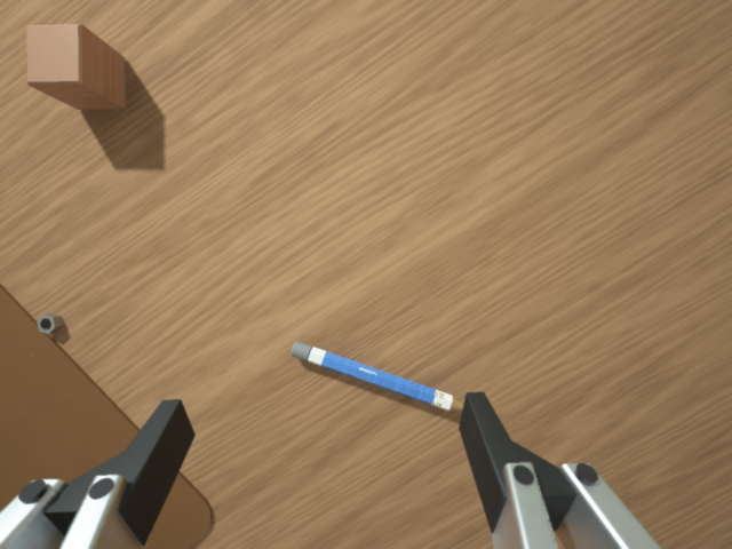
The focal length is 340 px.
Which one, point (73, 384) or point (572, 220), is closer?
point (572, 220)

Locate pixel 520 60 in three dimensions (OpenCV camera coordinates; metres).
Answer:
(0.103, -0.143, 0.223)

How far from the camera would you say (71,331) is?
0.253 metres

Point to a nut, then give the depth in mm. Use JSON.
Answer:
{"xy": [46, 325], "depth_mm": 251}

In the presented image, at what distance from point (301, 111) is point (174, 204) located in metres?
0.113

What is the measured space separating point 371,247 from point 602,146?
166 mm

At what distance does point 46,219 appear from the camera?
0.251 meters

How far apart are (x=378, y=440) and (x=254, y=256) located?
0.158 metres

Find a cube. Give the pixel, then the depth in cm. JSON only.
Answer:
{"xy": [76, 66], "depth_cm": 20.7}

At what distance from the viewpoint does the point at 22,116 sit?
9.82 inches

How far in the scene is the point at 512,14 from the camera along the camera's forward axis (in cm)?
22.3

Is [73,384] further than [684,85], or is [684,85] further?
[73,384]

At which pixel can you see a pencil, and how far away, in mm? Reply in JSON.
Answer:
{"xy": [375, 376], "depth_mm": 227}

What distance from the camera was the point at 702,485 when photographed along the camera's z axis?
225 mm

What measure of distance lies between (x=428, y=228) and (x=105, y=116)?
0.247 metres

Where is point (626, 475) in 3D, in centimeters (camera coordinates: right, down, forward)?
(17.6, 13.6, 22.8)

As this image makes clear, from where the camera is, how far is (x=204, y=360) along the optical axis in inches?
9.69

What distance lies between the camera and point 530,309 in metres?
0.228

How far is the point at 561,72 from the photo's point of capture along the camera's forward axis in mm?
222
